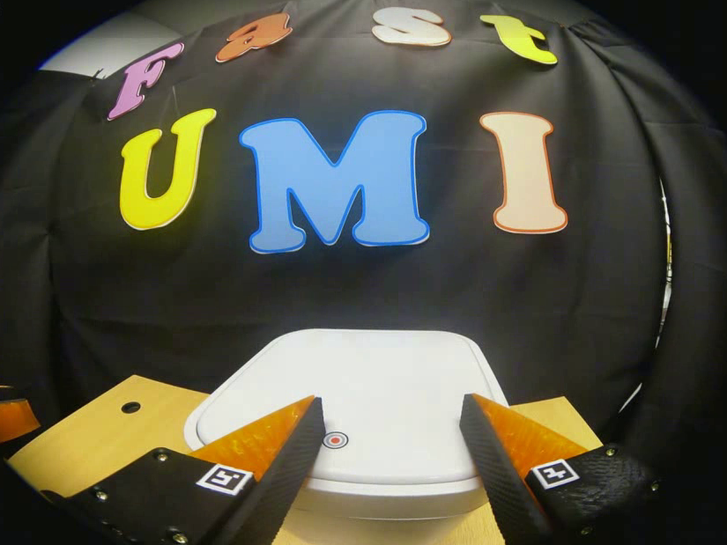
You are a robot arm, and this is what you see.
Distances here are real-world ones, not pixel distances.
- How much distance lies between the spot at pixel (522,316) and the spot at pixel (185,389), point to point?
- 83.3 centimetres
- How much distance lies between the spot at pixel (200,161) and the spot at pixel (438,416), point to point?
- 62.2 centimetres
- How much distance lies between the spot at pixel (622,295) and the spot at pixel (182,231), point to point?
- 98.1 centimetres
